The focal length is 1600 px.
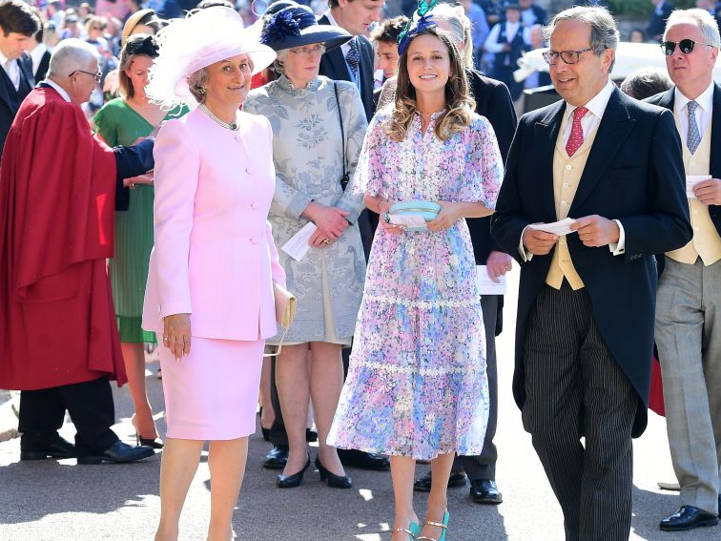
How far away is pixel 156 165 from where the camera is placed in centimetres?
573

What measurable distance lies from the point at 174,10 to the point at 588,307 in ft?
82.9

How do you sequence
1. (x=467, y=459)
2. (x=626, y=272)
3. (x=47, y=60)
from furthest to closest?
(x=47, y=60), (x=467, y=459), (x=626, y=272)

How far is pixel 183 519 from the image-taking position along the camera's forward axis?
661 cm

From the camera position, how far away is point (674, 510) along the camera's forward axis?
6878 millimetres

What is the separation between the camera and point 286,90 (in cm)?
720

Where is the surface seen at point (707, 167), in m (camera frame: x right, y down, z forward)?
(1.48, -0.44, 6.77)

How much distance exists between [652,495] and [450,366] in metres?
1.50

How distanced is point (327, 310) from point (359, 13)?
5.24 ft

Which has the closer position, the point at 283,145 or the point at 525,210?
the point at 525,210

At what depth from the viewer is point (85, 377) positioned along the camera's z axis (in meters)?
7.63

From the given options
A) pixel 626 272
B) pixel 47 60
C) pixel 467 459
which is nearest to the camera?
pixel 626 272

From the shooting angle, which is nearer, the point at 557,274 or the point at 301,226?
the point at 557,274

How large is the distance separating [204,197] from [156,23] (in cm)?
333

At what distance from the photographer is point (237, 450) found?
5791 mm

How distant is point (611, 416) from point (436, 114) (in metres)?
1.52

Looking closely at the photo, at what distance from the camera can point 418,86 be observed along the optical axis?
6.23 m

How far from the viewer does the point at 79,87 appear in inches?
298

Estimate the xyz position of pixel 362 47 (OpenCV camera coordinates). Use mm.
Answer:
(12, -1129, 8105)

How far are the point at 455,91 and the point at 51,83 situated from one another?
88.0 inches

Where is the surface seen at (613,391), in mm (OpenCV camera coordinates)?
(860, 411, 5405)

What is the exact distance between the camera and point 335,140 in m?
7.23
